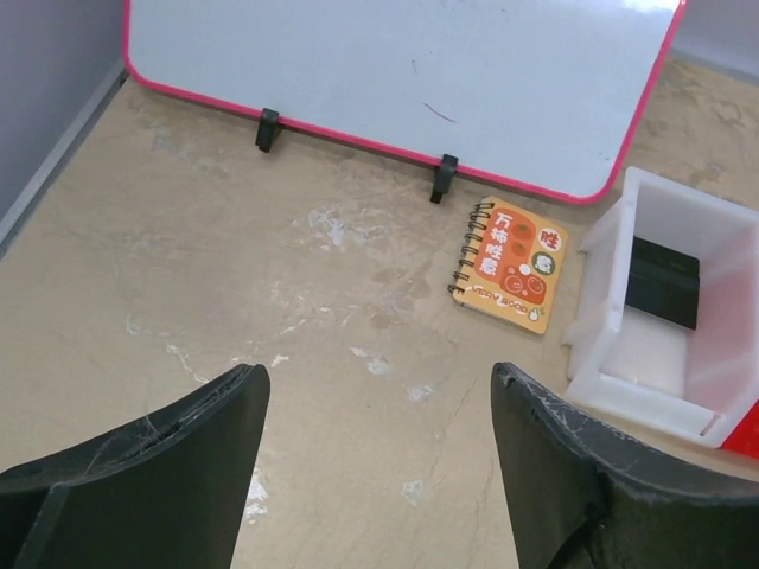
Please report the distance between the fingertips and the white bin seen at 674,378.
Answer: Approximately 35.4 cm.
